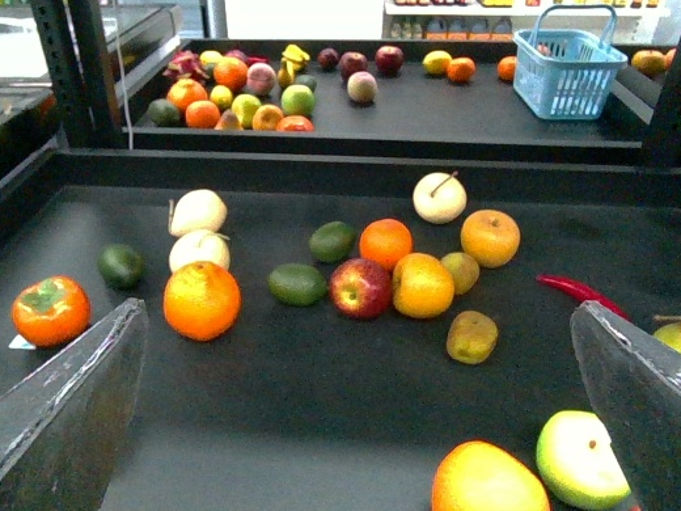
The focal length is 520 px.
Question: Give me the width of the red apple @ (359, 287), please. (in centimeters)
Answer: To fit around the red apple @ (359, 287), the fingers should spread 8.0 cm.

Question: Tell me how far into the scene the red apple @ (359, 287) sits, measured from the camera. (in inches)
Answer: Relative to the camera, the red apple @ (359, 287) sits at a depth of 26.3 in.

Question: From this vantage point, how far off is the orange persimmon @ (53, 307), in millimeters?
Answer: The orange persimmon @ (53, 307) is at a depth of 631 mm.

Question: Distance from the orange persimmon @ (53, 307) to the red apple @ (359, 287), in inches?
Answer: The distance separating the red apple @ (359, 287) and the orange persimmon @ (53, 307) is roughly 14.9 in.

